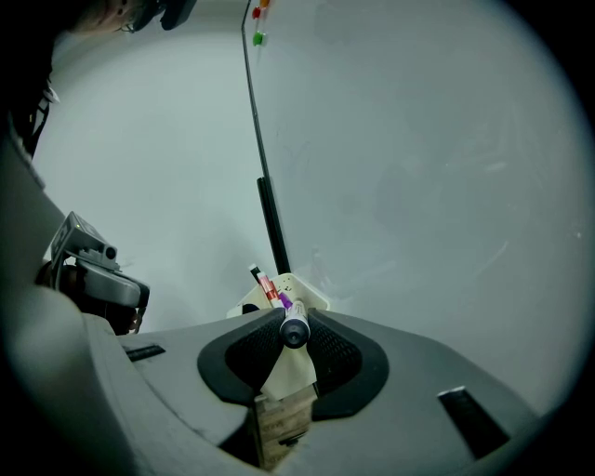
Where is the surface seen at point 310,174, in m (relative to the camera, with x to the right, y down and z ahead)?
(0.011, -0.052, 0.110)

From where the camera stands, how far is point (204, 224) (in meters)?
0.232

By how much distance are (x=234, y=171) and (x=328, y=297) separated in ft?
0.820

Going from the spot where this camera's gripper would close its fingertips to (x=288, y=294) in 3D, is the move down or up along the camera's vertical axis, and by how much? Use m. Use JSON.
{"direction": "down", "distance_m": 0.043}

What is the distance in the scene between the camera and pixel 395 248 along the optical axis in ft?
0.197

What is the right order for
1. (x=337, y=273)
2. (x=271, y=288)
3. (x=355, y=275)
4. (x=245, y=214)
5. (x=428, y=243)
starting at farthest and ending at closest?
(x=245, y=214)
(x=271, y=288)
(x=337, y=273)
(x=355, y=275)
(x=428, y=243)

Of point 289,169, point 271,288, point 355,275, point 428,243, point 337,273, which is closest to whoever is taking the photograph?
point 428,243

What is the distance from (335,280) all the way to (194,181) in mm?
284

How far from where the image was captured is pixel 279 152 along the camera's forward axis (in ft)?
0.502

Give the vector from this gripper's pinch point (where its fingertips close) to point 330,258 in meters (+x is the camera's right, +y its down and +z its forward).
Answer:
(0.035, -0.035, 0.008)

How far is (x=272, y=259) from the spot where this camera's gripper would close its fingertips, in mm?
162

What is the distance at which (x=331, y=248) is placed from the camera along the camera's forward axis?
4.34 inches

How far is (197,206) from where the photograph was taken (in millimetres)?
226

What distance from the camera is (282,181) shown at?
17.0 cm

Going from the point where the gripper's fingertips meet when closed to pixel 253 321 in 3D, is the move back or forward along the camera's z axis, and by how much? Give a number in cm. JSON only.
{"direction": "back", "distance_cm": 2.8}

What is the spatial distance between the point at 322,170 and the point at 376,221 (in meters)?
0.055

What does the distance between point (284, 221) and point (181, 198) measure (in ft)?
0.680

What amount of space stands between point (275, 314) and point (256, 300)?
13.4 cm

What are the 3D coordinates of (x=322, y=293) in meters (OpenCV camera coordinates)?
(0.027, 0.061, 0.145)

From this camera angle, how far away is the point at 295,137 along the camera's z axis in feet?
0.372

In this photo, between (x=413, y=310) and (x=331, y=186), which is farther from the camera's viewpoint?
(x=331, y=186)

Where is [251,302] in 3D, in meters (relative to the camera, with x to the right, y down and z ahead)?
(-0.072, 0.103, 0.204)

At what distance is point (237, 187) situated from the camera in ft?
0.768

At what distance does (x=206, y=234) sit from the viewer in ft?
0.772

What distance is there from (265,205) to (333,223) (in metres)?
0.165

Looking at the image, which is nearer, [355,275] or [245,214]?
[355,275]

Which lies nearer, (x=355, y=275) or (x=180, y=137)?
(x=355, y=275)
